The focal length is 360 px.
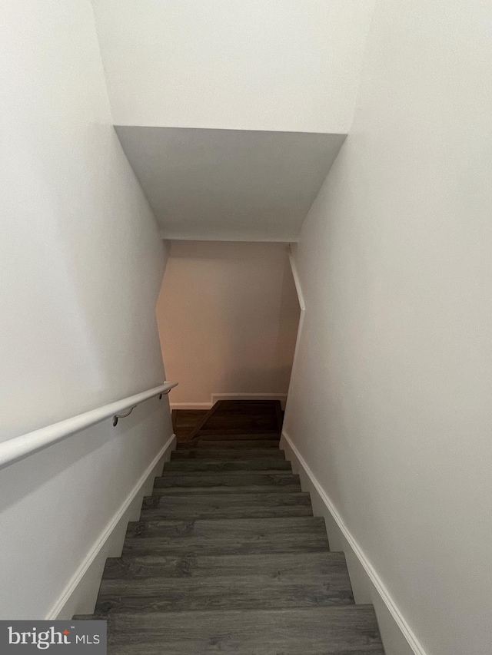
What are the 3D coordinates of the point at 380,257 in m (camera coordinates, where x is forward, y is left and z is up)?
(1.54, -0.57, 0.29)

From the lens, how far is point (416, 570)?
4.17ft

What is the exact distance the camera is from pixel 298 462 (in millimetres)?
3174

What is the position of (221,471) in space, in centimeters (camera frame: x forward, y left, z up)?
(327, 22, -129)

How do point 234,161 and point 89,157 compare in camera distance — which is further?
point 234,161

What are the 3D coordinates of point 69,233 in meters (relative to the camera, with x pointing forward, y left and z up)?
(1.34, 0.65, 0.35)

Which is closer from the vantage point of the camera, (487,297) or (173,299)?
(487,297)

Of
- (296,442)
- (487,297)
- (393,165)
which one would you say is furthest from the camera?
(296,442)

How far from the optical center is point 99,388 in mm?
1680

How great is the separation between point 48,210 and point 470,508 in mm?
1547

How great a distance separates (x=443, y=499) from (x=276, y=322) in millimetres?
4353

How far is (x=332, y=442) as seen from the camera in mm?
2223

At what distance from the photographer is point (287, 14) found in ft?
5.35

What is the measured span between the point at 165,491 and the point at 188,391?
12.1ft

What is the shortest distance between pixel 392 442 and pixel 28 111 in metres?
1.65

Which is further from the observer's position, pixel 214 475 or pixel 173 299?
pixel 173 299

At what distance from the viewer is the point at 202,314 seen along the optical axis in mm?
5270

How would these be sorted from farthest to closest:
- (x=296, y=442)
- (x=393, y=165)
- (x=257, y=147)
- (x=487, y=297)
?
(x=296, y=442) > (x=257, y=147) > (x=393, y=165) > (x=487, y=297)

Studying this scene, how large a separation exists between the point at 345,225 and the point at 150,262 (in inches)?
59.3

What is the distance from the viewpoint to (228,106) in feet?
6.13

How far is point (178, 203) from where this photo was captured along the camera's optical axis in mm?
2777

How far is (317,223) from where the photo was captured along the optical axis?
2.68 m

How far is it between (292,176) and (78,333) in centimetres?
172
